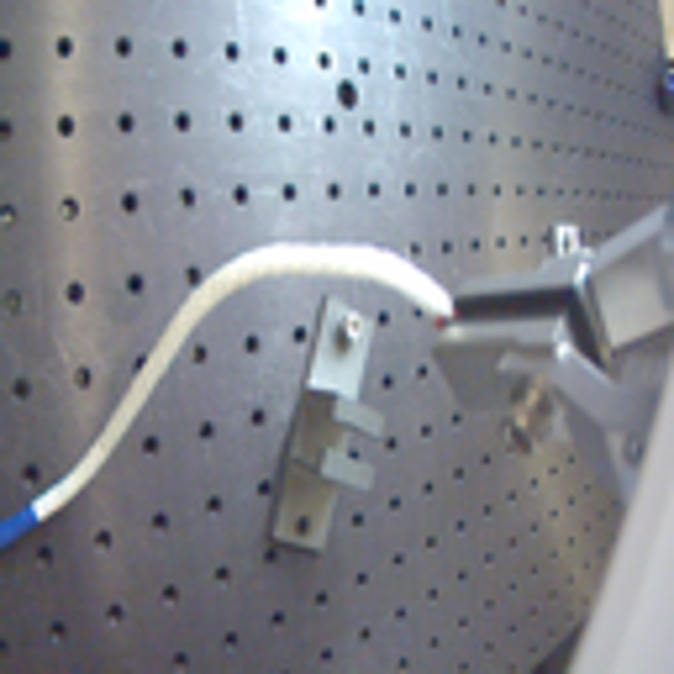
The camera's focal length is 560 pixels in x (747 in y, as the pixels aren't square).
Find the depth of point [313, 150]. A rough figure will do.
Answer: 25cm.
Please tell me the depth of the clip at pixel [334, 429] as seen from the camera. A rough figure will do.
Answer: 25cm.
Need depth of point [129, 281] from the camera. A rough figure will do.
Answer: 22cm.
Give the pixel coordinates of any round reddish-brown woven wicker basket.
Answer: No round reddish-brown woven wicker basket visible.
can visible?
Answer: No.
